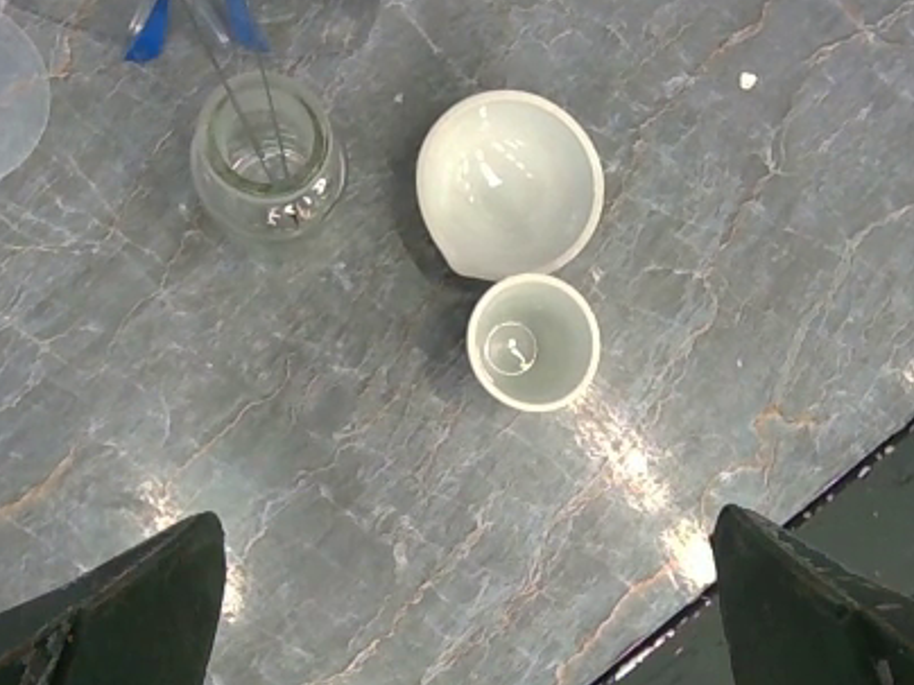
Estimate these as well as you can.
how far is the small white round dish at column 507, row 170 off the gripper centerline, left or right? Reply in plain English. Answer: The side-to-side move that centers the gripper on the small white round dish at column 507, row 170 is 1.2 cm right.
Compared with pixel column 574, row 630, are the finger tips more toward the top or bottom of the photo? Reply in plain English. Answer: The finger tips are nearer the top of the photo than pixel column 574, row 630.
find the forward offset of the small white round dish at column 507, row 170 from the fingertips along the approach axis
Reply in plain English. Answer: Only counting the approach direction, the small white round dish at column 507, row 170 is forward of the fingertip plane by 18.5 cm.
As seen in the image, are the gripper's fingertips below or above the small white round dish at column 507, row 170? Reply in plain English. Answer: The gripper's fingertips appear below the small white round dish at column 507, row 170 in the image.
